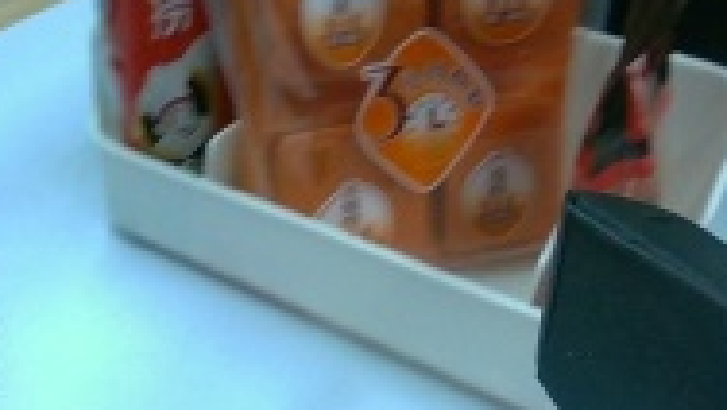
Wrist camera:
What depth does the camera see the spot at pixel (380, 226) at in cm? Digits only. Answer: 33.6
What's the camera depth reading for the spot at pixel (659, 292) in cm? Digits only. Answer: 9.3
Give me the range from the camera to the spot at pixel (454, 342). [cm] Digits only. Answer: 30.3
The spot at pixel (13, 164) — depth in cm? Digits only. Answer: 39.5
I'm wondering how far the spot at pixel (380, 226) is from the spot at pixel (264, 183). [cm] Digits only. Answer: 4.9
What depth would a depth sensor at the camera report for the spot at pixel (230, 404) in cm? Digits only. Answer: 29.3
